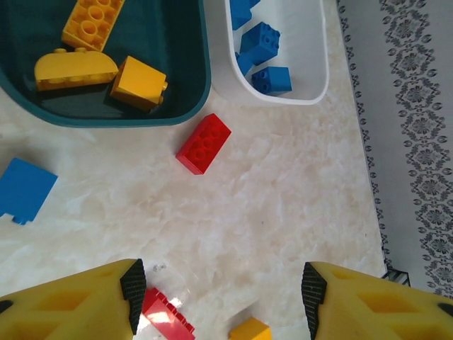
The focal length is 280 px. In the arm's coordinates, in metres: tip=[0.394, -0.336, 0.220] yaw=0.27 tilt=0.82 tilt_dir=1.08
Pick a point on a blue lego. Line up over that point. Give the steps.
Blue lego: at (25, 184)
Going straight down, the gripper lands at: (93, 227)
Error right in the image ≈ -0.056 m
Error up in the image ≈ 0.035 m
Image right, in the arm's axes = (cos(yaw), sin(yaw)) = (cos(0.27), sin(0.27)) = (0.964, 0.267)
Image up, in the arm's axes = (-sin(yaw), cos(yaw)) = (-0.267, 0.964)
Move = error right × image right + error up × image up = -0.056 × (0.964, 0.267) + 0.035 × (-0.267, 0.964) = (-0.063, 0.019) m
Goal = tip + move = (0.394, -0.336) + (-0.063, 0.019) = (0.331, -0.317) m
Length of the move = √((-0.063)² + 0.019²) = 0.066 m
Lined up before moving (within 0.02 m)? 0.066 ≥ 0.02, so no
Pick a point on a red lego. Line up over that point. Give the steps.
Red lego: at (199, 151)
Going straight down, the gripper lands at: (93, 227)
Error right in the image ≈ 0.098 m
Error up in the image ≈ 0.078 m
Image right, in the arm's axes = (cos(yaw), sin(yaw)) = (cos(0.27), sin(0.27)) = (0.964, 0.267)
Image up, in the arm's axes = (-sin(yaw), cos(yaw)) = (-0.267, 0.964)
Move = error right × image right + error up × image up = 0.098 × (0.964, 0.267) + 0.078 × (-0.267, 0.964) = (0.074, 0.101) m
Goal = tip + move = (0.394, -0.336) + (0.074, 0.101) = (0.468, -0.235) m
Length of the move = √(0.074² + 0.101²) = 0.125 m
Lined up before moving (within 0.02 m)? 0.125 ≥ 0.02, so no
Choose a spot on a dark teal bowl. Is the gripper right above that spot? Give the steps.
Dark teal bowl: at (161, 32)
Going straight down, the gripper lands at: (93, 227)
Error right in the image ≈ 0.054 m
Error up in the image ≈ 0.206 m
Image right, in the arm's axes = (cos(yaw), sin(yaw)) = (cos(0.27), sin(0.27)) = (0.964, 0.267)
Image up, in the arm's axes = (-sin(yaw), cos(yaw)) = (-0.267, 0.964)
Move = error right × image right + error up × image up = 0.054 × (0.964, 0.267) + 0.206 × (-0.267, 0.964) = (-0.003, 0.213) m
Goal = tip + move = (0.394, -0.336) + (-0.003, 0.213) = (0.391, -0.123) m
Length of the move = √((-0.003)² + 0.213²) = 0.213 m
Lined up (within 0.02 m)? 0.213 ≥ 0.02, so no
